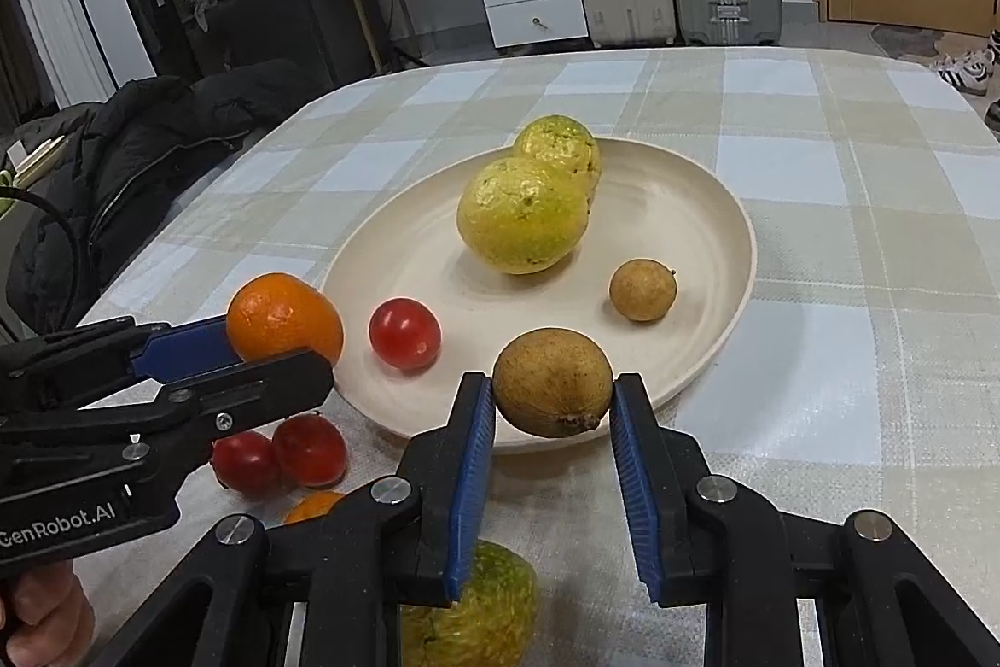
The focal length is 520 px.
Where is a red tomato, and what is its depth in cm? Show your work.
Location: (404, 334)
Endpoints: (371, 316), (438, 354)
Span in the image = sqrt((438 - 371)^2 + (354 - 316)^2) = 77 px
Actual span ≈ 3.2 cm
Depth = focal length * actual span / span in the image = 520 * 3.2 / 77 = 21.6 cm
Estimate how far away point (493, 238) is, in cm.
21.9
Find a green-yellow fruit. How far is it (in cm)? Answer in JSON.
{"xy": [474, 617], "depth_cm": 10.3}
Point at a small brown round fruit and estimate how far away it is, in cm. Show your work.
Location: (553, 381)
Endpoints: (492, 383), (612, 383)
Span in the image = 612 - 492 = 120 px
Actual span ≈ 2.7 cm
Depth = focal length * actual span / span in the image = 520 * 2.7 / 120 = 11.7 cm
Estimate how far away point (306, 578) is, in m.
0.063
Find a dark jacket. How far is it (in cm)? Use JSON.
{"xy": [125, 177], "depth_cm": 58.8}
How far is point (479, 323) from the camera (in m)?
0.231
